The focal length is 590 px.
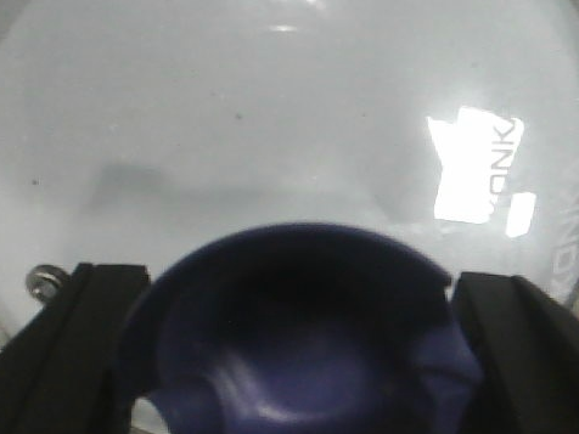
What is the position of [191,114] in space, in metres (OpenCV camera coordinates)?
(-0.023, -0.024, 0.137)

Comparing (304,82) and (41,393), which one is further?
(304,82)

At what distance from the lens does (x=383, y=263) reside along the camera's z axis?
0.096m

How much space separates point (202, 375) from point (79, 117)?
0.070 metres

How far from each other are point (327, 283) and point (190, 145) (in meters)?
0.057

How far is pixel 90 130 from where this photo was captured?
0.137m

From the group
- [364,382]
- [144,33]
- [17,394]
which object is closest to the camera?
[17,394]

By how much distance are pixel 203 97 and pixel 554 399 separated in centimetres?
9.2

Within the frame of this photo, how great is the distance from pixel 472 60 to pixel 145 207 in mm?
85

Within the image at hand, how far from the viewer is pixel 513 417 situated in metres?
0.080

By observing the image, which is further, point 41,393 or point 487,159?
point 487,159

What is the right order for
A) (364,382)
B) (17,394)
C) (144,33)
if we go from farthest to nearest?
(144,33) > (364,382) > (17,394)

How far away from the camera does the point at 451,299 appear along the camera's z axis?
10.8 cm

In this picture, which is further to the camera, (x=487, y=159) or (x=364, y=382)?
(x=487, y=159)

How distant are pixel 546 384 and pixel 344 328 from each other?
0.104 feet

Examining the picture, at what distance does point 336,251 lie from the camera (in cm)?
9.7

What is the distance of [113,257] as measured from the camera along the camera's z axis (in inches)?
5.97

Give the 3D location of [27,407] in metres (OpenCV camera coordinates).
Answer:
(-0.032, 0.023, 0.076)

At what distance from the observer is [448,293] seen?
96 millimetres

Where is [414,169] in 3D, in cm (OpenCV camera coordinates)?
(3.1, -1.2, 14.6)

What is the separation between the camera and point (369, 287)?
0.326 ft

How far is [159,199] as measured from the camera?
0.146 metres

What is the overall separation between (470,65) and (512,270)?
0.059 metres
